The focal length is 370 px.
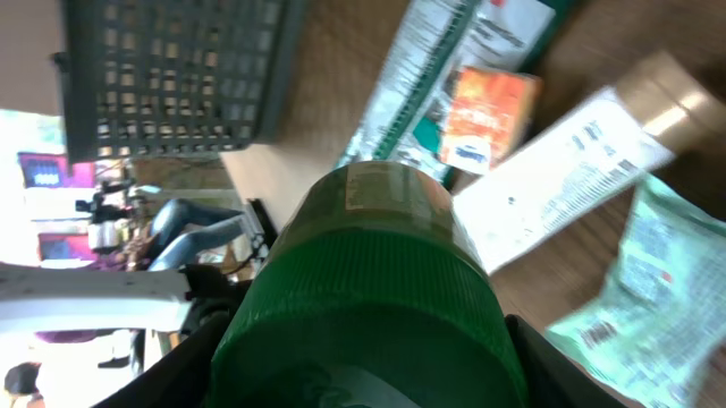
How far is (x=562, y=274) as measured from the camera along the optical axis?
25.4 centimetres

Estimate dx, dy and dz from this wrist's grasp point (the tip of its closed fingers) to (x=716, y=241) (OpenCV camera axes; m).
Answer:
(0.157, -0.018, 0.066)

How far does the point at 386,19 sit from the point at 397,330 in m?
0.39

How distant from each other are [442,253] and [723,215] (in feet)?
0.66

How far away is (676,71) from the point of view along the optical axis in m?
0.17

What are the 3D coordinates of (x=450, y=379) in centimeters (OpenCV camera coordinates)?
(1.6, 3.2, 6.6)

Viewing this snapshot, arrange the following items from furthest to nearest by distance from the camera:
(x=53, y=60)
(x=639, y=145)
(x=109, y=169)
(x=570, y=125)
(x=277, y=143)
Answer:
(x=109, y=169) > (x=277, y=143) > (x=53, y=60) > (x=570, y=125) > (x=639, y=145)

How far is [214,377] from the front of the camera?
75 mm

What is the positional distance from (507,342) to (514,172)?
18.7 cm

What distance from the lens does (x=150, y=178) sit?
2.46 m

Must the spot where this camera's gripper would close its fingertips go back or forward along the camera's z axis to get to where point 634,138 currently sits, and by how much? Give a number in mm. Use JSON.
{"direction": "forward", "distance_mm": 85}

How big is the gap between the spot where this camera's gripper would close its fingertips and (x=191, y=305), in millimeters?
421

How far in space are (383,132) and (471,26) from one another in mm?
124

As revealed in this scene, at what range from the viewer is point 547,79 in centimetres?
25.9

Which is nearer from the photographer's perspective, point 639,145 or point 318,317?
point 318,317

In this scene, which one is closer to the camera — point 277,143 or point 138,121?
point 138,121

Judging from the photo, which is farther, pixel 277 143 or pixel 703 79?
pixel 277 143

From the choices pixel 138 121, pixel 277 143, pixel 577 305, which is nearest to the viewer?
pixel 577 305

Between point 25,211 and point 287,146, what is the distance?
2.90 m

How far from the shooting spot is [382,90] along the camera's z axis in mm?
373

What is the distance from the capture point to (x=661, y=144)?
0.583 ft

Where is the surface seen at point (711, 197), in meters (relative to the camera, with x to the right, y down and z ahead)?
(0.186, -0.003, 0.192)

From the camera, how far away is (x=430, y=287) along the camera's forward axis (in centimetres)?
7.0

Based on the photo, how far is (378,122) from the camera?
0.38 m

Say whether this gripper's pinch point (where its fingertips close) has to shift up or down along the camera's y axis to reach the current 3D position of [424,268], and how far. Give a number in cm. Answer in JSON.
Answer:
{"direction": "up", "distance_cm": 2.2}

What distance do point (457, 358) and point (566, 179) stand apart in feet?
0.59

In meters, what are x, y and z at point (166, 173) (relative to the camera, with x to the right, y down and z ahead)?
(-1.383, -0.205, 2.618)
